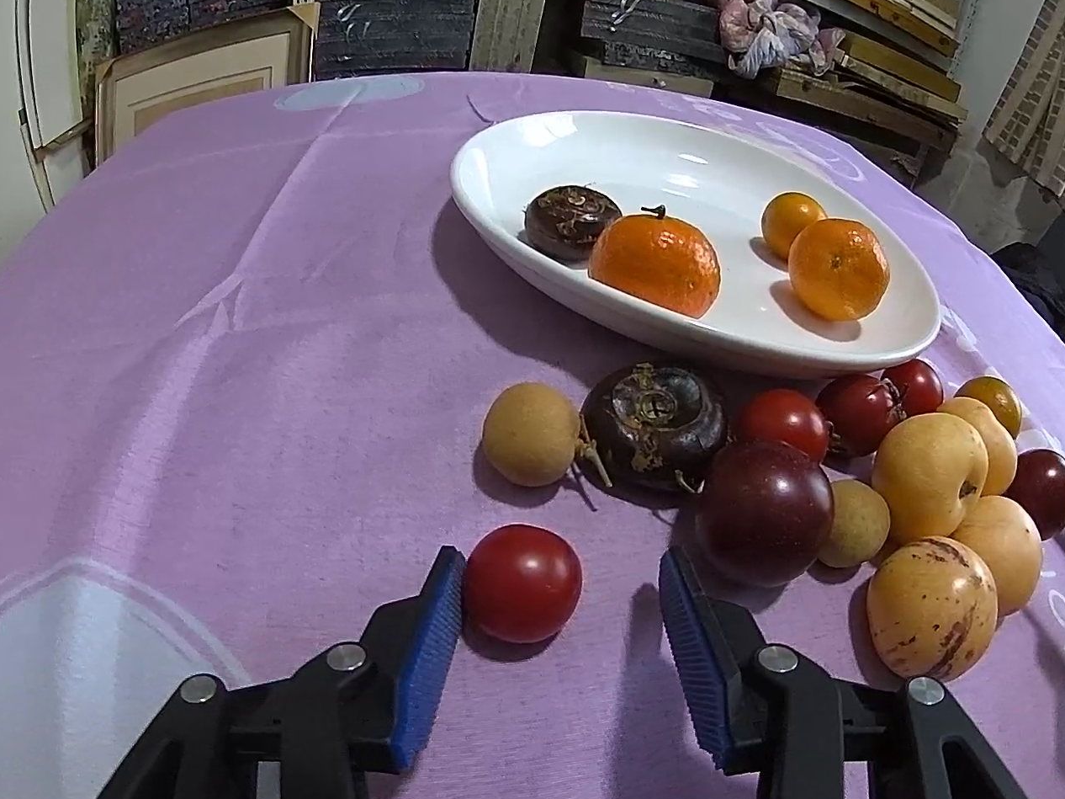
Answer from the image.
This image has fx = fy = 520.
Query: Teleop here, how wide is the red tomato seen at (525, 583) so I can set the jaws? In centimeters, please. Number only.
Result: 2.6
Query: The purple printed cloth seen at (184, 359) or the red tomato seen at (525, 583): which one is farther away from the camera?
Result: purple printed cloth
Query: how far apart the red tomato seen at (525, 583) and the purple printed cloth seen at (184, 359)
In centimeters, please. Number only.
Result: 16.3
